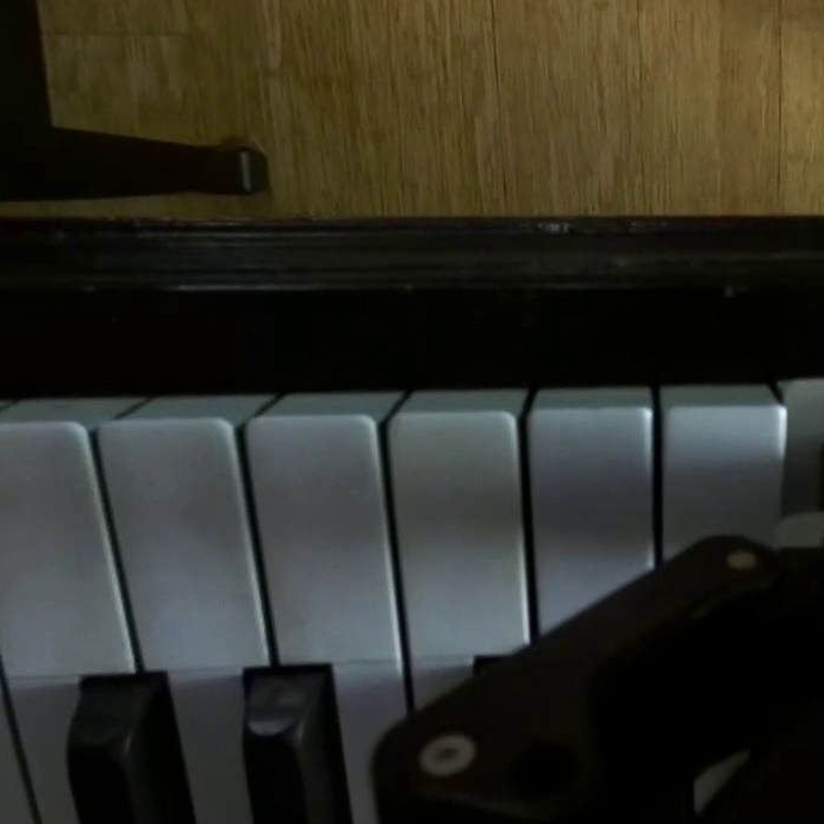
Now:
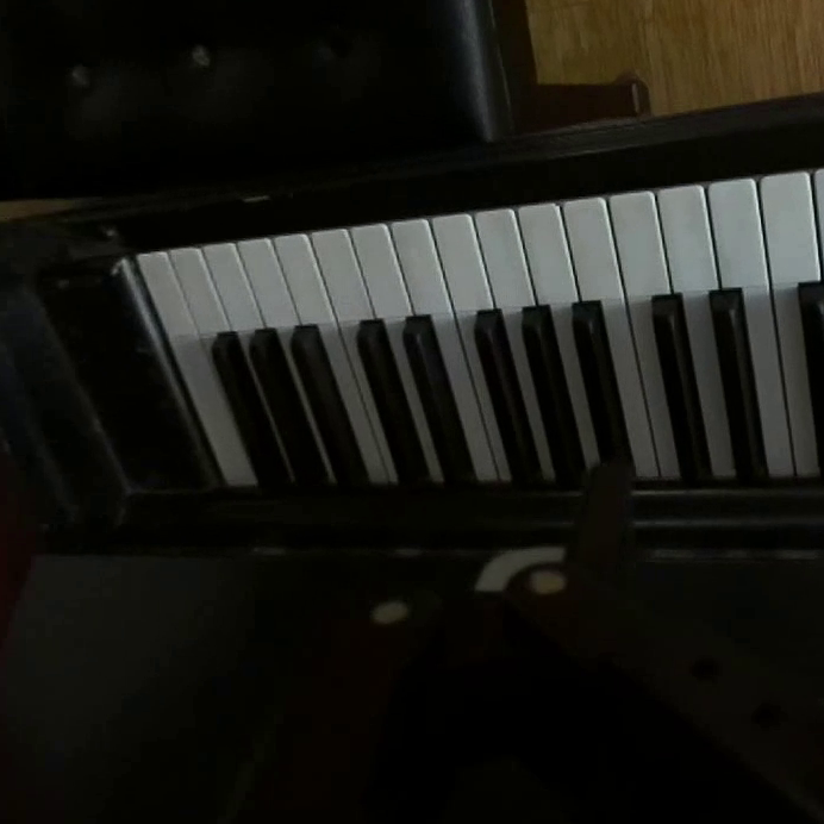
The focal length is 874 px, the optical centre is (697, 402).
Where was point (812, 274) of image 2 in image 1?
[505, 637]
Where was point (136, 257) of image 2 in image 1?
out of view
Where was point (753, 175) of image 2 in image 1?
[369, 390]
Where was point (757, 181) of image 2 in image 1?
[377, 416]
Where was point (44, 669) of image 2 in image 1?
out of view
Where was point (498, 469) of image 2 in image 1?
out of view
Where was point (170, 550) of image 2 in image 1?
out of view
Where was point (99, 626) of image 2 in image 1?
out of view
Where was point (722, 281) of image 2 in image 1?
[271, 645]
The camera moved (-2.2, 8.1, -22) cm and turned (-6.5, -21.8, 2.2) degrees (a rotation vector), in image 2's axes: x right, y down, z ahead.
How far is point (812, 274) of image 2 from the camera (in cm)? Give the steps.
Same point in image 1: (505, 637)
Lens distortion: small
With the camera's turn undone = (505, 637) rotated by (6.5, 21.8, -2.2) degrees = (850, 531)
Parallax in y = 531 − 274 = 257 px
Pixels from centre = 531 − 402 = 129 px
Depth = (focal length × move down − pixels from centre × move ahead) ÷ parallax = (874 × 8.1 − 129 × (-22)) ÷ 257 = (7079.4 − (-2838)) ÷ 257 = 9917.4 ÷ 257 = 38.6 cm
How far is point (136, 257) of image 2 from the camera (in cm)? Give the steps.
Same point in image 1: out of view, so can't triangulate
Depth ≈ 47.8 cm
